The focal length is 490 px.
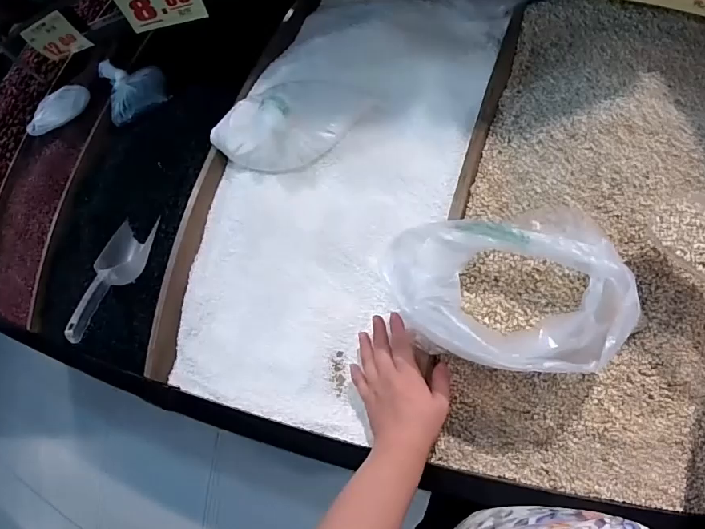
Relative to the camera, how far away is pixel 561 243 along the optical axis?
408 millimetres

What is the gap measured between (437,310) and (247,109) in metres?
0.42

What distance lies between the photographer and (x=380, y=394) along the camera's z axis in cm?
49.8

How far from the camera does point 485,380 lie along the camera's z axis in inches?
20.96

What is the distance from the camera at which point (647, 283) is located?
47.5 centimetres

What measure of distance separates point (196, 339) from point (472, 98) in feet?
1.66

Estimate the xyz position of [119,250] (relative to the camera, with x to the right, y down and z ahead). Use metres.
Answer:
(-0.432, -0.043, 0.831)

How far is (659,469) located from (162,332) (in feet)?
2.25

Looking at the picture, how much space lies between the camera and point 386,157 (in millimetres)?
668

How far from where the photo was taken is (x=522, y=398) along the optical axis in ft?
1.69

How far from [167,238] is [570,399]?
66.5 cm

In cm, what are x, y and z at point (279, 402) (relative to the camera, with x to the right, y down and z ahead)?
(-9.9, 17.2, 62.1)

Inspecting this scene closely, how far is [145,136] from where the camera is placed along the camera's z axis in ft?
2.82

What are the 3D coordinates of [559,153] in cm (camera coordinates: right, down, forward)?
(22.9, -13.6, 52.4)

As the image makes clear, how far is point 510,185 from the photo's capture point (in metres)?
0.57

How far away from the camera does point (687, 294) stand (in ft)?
1.52

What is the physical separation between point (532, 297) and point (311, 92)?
1.473ft
